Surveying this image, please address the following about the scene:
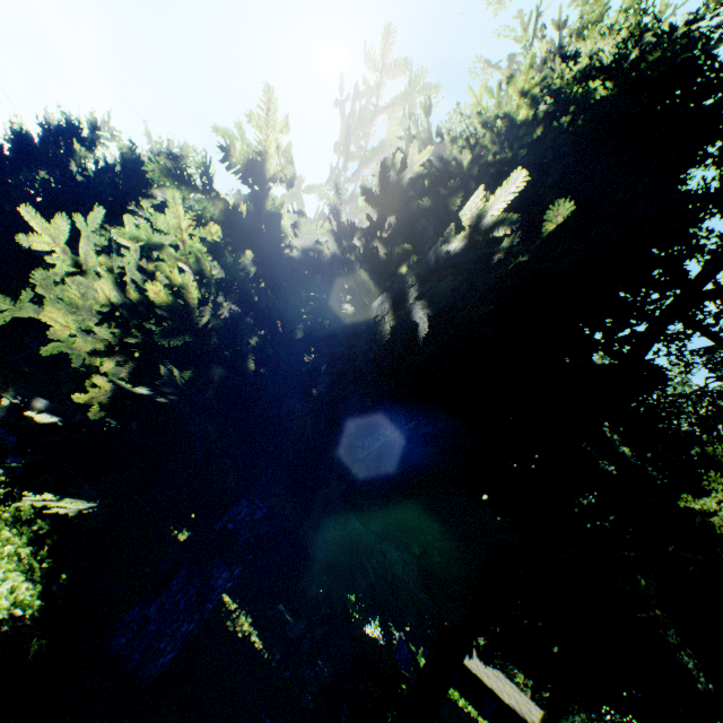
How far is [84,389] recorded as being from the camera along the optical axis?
540 inches

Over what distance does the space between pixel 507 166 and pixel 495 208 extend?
5.13 metres

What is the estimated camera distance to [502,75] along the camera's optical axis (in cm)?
1110

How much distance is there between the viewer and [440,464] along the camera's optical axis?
211 inches

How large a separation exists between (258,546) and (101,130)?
2729cm

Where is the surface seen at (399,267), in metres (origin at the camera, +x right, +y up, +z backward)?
(0.61, 1.51, -5.80)

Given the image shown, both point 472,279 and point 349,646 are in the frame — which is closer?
point 472,279

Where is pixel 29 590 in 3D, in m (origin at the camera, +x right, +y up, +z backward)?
(-4.70, -3.24, -5.12)

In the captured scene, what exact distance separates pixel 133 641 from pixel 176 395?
4.24 metres

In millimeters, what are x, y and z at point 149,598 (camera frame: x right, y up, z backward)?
(-3339, -3731, -5699)

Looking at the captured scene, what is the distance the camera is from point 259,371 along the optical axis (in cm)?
471

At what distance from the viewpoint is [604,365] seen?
4.26m

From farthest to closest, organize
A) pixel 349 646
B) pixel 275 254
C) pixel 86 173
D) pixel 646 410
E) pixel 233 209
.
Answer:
1. pixel 646 410
2. pixel 86 173
3. pixel 349 646
4. pixel 275 254
5. pixel 233 209

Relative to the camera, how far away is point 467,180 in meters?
6.64

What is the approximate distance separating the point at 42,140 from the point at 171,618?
83.5 ft

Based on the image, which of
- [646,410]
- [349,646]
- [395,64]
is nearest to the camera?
[395,64]

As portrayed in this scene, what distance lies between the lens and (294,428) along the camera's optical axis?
3969 mm

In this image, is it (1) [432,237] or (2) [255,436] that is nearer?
(2) [255,436]

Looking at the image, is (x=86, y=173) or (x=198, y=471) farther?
(x=86, y=173)

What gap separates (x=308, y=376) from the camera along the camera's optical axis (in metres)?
3.56

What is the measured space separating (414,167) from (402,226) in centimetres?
114

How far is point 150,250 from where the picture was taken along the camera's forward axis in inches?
213

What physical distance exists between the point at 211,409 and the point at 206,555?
3.06 m
